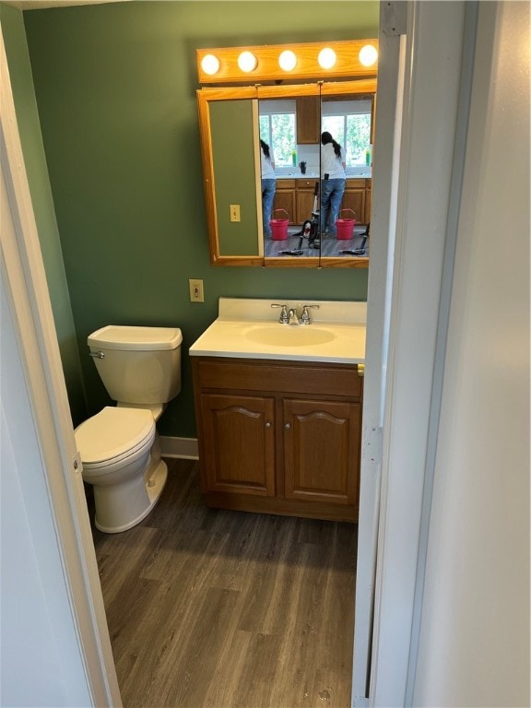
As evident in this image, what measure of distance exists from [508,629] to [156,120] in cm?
234

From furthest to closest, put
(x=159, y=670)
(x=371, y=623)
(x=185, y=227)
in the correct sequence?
1. (x=185, y=227)
2. (x=159, y=670)
3. (x=371, y=623)

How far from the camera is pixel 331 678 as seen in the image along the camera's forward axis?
1655mm

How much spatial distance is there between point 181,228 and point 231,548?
1508mm

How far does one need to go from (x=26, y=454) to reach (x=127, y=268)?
161 cm

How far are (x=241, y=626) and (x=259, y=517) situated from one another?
2.02 feet

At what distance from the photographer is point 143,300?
263cm

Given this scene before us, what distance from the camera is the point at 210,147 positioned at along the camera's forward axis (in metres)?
2.26

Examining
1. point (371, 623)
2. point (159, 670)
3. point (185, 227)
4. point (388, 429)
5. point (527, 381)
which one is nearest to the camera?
point (527, 381)

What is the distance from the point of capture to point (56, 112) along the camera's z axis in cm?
238

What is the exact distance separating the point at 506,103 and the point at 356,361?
1.44 m

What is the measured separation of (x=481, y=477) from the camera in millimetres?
688

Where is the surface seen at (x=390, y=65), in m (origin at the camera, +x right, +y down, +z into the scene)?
(0.22, -0.50, 0.89)

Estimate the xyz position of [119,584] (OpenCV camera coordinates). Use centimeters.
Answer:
(-59, 93, 205)

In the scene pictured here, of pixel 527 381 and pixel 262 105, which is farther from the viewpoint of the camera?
pixel 262 105

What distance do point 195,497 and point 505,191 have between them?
226cm

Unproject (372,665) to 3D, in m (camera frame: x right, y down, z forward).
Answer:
(0.27, 0.77, 1.26)

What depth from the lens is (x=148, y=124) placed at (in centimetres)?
232

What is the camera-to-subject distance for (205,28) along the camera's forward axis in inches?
84.0

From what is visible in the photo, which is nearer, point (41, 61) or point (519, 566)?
point (519, 566)

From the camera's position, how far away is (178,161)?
2.35 meters

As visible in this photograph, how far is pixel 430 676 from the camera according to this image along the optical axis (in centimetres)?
103

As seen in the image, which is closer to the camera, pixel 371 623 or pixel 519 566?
pixel 519 566
